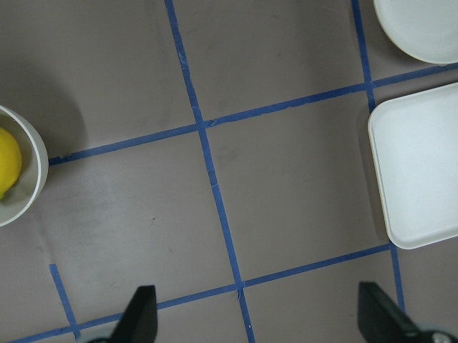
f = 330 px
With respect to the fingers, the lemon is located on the left.
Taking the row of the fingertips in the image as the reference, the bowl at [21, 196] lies above it.
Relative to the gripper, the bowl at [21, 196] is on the left.
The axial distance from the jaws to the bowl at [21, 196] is 274 mm.
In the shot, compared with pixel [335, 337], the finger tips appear higher.
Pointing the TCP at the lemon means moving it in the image up.
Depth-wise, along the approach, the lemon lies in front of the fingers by 242 mm.
